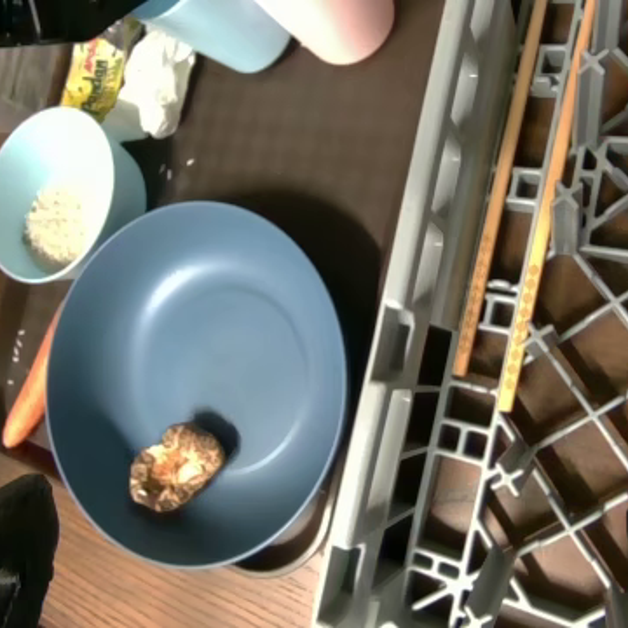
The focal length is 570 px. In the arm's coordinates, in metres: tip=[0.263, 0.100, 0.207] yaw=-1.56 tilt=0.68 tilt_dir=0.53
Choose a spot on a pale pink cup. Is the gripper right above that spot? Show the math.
Pale pink cup: pixel (341, 27)
Spot straight below the gripper: (495, 440)
Error right in the picture: about -0.071 m
Error up in the picture: about 0.218 m
Picture right, in the arm's axes = (cos(yaw), sin(yaw)) = (cos(-1.56), sin(-1.56)) = (0.011, -1.000)
Picture up, in the arm's axes = (-sin(yaw), cos(yaw)) = (1.000, 0.011)
Move = error right * picture right + error up * picture up = -0.071 * (0.011, -1.000) + 0.218 * (1.000, 0.011) = (0.217, 0.073) m
Goal = tip + move = (0.263, 0.100) + (0.217, 0.073) = (0.480, 0.173) m
Length of the move = sqrt(0.217^2 + 0.073^2) = 0.229 m
Lined up (within 0.02 m)? 0.229 >= 0.02, so no
